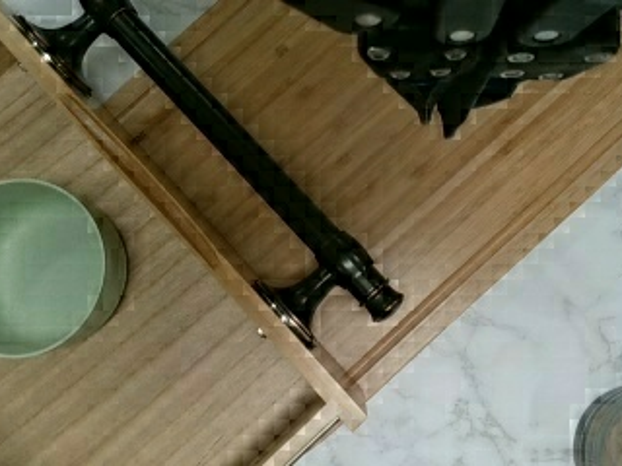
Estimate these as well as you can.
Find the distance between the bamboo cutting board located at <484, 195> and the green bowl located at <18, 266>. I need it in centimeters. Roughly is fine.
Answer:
around 33 centimetres
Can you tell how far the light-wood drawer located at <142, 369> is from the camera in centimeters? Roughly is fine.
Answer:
around 42 centimetres
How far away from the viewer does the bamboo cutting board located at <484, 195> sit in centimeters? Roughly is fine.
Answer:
around 43 centimetres
